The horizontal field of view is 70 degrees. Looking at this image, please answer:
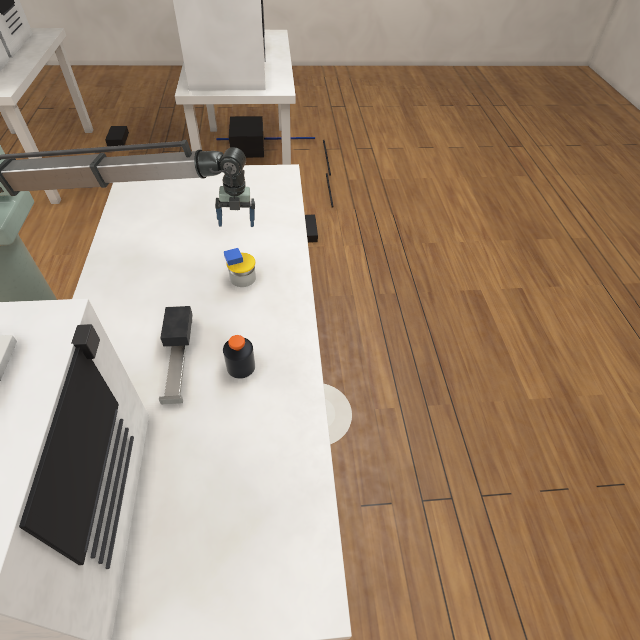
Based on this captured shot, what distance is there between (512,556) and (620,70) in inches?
197.85

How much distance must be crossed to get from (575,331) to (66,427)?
2577mm

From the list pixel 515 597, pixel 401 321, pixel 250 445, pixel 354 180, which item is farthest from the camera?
pixel 354 180

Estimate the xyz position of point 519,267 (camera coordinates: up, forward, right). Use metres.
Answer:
(0.333, 2.887, 1.265)

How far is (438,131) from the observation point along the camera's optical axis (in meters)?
3.993

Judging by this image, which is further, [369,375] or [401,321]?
[401,321]

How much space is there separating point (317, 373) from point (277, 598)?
0.619 metres

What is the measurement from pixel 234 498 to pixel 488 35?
17.520 ft

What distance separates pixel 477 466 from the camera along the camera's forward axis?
2028 millimetres

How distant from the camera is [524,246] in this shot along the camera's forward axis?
302.2 cm

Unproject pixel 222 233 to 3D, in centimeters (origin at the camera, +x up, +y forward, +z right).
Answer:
(35.3, 185.8, -39.8)

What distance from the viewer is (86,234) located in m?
2.946

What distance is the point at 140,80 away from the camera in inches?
175.00

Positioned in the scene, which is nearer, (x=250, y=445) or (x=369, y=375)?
(x=250, y=445)

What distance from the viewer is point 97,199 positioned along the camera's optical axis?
3.190m

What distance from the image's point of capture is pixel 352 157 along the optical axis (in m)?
3.666

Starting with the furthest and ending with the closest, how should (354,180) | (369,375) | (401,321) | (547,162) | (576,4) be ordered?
1. (576,4)
2. (547,162)
3. (354,180)
4. (401,321)
5. (369,375)

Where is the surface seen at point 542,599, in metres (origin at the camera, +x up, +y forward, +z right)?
(-1.045, 1.702, 0.832)

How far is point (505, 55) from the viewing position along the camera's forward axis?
492.3 cm

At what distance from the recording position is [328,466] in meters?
1.241

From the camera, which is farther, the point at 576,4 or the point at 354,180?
the point at 576,4

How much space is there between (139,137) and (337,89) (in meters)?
1.960

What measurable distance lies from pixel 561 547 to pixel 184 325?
169.9cm
